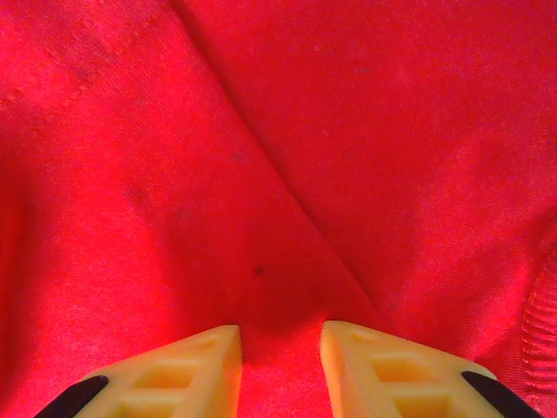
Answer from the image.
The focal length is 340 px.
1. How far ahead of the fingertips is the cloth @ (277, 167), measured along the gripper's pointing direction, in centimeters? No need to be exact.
1
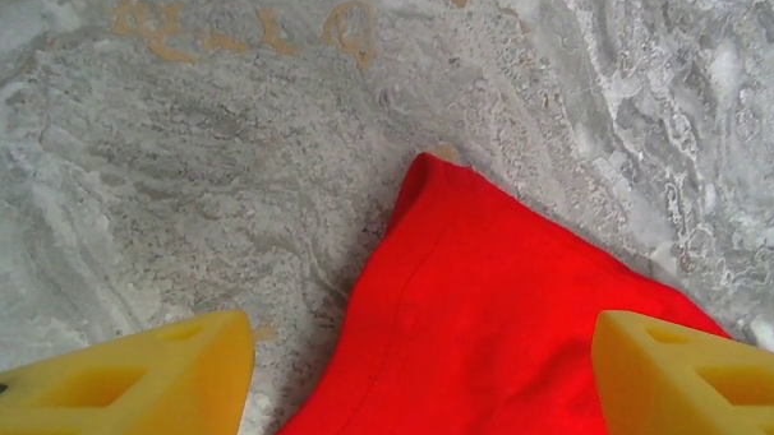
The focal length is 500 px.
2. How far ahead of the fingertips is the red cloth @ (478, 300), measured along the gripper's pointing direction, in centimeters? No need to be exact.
4
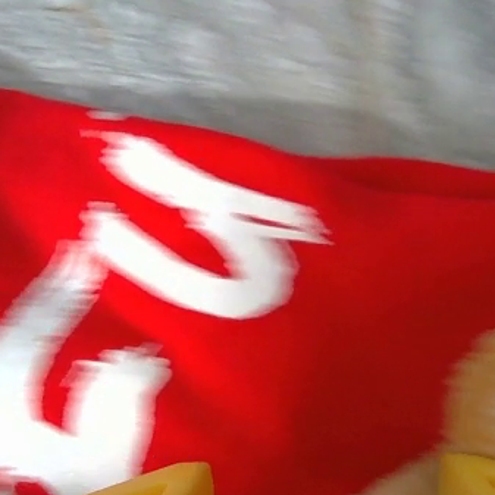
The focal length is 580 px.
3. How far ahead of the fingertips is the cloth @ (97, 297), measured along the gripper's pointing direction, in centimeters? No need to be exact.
3
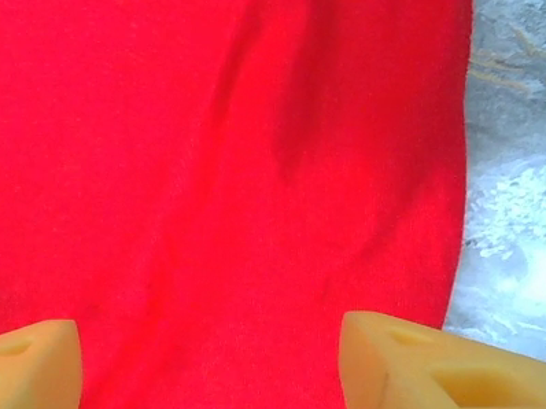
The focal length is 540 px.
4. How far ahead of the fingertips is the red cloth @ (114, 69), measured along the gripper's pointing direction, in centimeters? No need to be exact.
13
